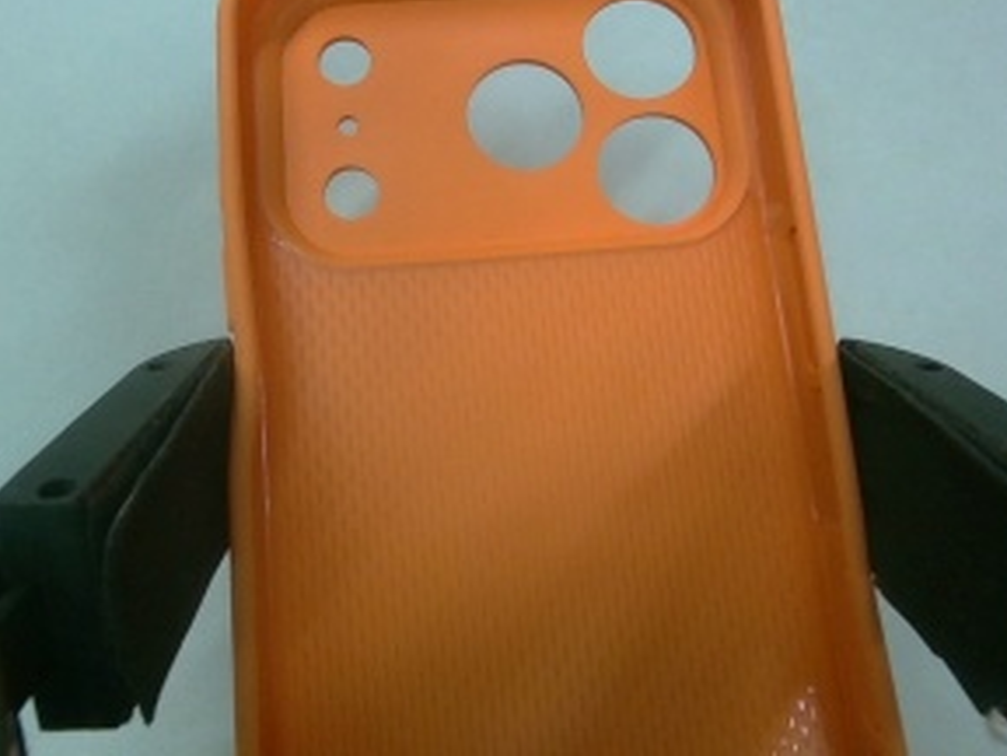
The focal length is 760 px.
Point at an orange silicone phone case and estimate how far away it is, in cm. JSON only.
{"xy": [547, 551], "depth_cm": 8.8}
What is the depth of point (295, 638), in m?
0.09
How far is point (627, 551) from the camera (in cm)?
8.8
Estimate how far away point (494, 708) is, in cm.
8.5
